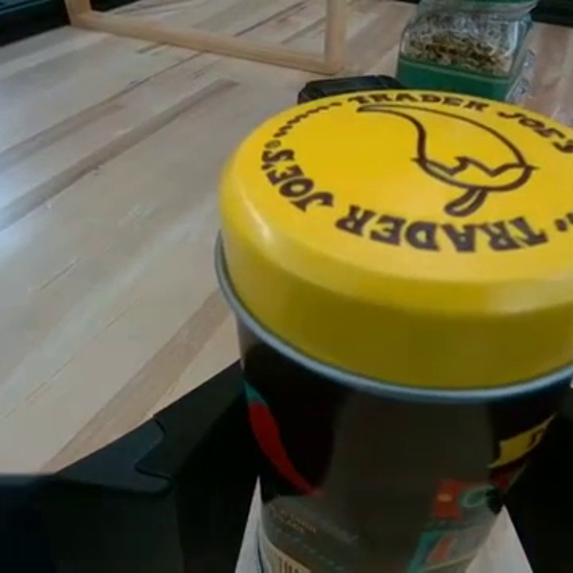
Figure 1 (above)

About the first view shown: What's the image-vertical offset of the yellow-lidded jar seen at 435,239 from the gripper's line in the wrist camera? 4.2cm up
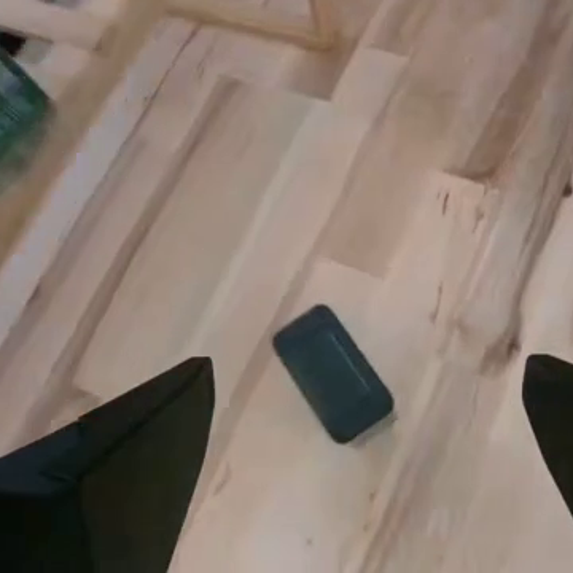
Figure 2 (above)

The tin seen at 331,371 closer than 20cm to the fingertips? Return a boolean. true
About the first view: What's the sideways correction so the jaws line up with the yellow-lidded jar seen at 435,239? 0.3cm to the right
